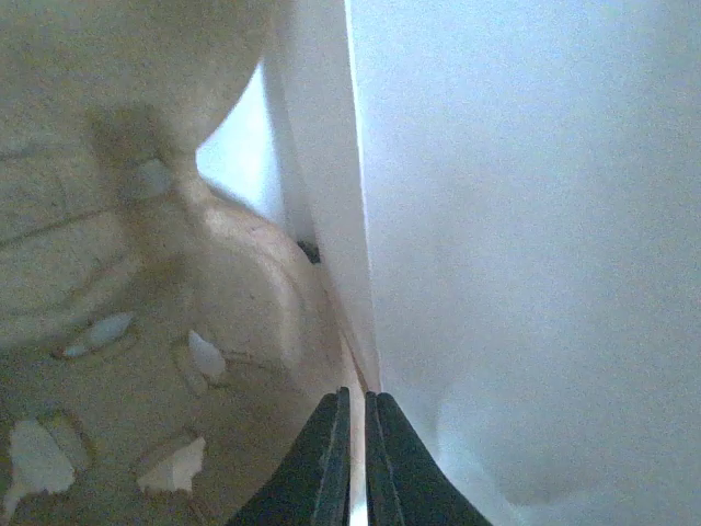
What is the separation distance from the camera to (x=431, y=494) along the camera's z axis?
5.3cm

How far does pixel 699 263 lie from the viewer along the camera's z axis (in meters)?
0.116

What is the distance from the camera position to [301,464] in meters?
0.062

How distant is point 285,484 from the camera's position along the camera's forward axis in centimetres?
5.6
